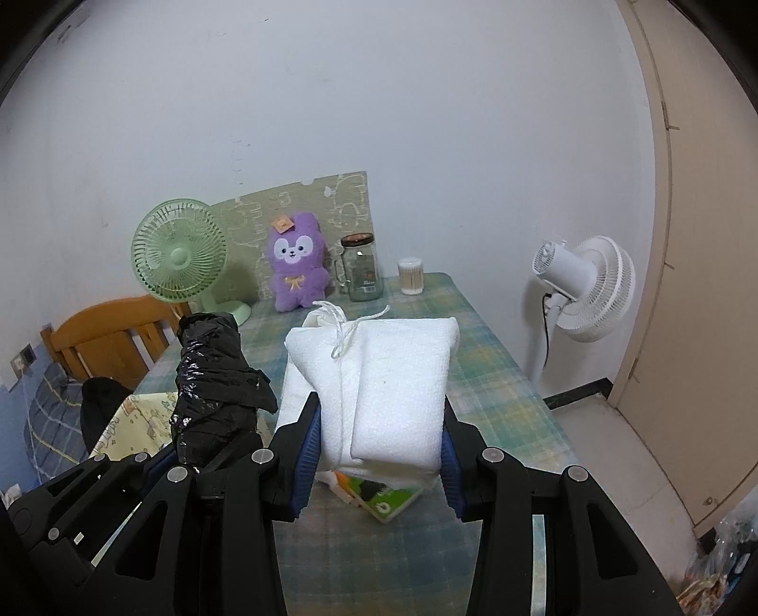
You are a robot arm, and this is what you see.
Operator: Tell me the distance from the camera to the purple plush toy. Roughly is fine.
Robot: I'd estimate 61 cm.
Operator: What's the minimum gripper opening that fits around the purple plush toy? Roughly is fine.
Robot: Around 12 cm across.
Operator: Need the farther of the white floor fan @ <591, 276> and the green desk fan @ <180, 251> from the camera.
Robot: The white floor fan.
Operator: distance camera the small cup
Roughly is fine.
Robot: About 61 cm.
